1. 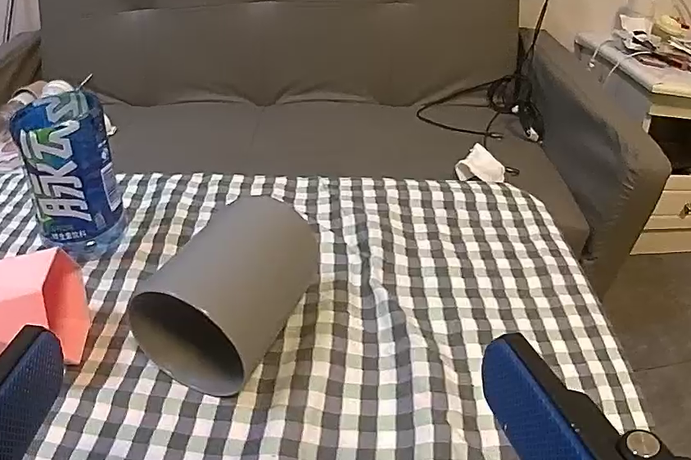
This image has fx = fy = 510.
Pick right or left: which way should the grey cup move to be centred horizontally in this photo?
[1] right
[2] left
1
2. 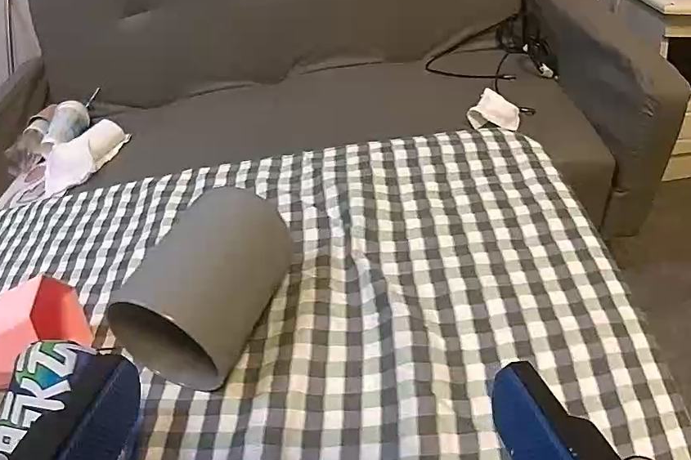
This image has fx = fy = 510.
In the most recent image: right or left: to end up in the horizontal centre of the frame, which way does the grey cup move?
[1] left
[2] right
2
